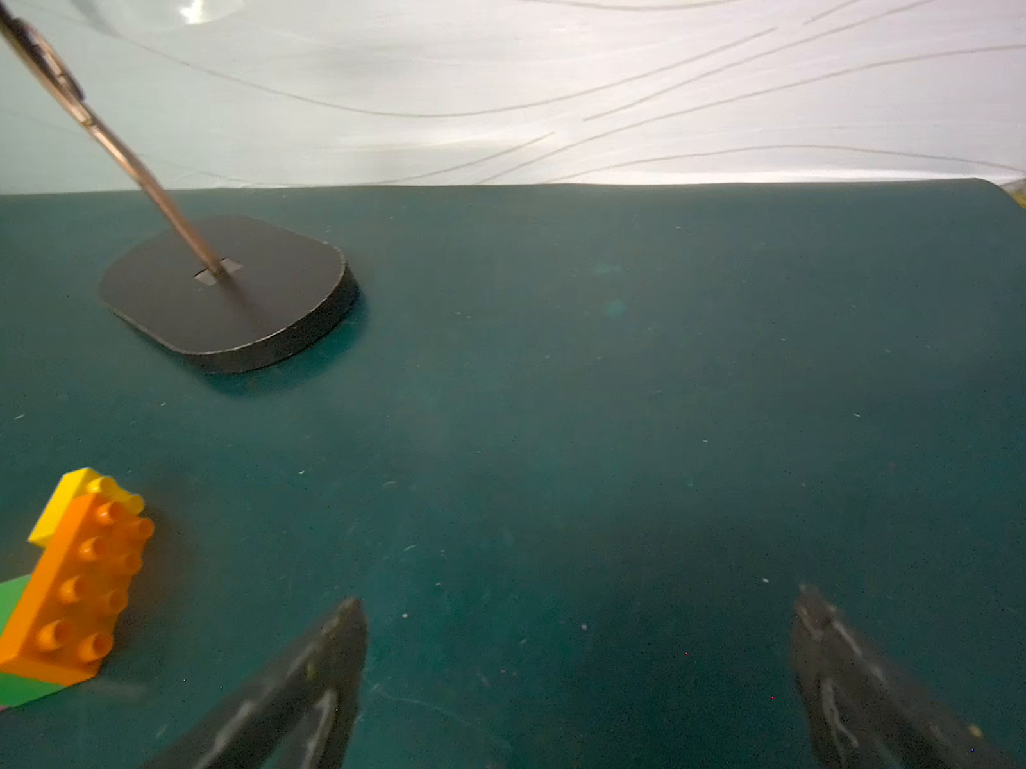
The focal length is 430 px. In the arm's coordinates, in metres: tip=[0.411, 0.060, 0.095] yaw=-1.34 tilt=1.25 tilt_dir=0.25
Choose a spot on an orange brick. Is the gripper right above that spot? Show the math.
Orange brick: at (56, 639)
Spot straight below the gripper: (580, 714)
Gap right in the image ≈ -0.204 m
Gap up in the image ≈ 0.019 m
Image right, in the arm's axes = (cos(yaw), sin(yaw)) = (cos(-1.34), sin(-1.34)) = (0.229, -0.973)
Image up, in the arm's axes = (-sin(yaw), cos(yaw)) = (0.973, 0.229)
Move = gap right × image right + gap up × image up = -0.204 × (0.229, -0.973) + 0.019 × (0.973, 0.229) = (-0.028, 0.203) m
Target = tip + move = (0.411, 0.060) + (-0.028, 0.203) = (0.383, 0.263) m
Length of the move = √((-0.028)² + 0.203²) = 0.205 m
Lined up (within 0.02 m)? 0.205 ≥ 0.02, so no
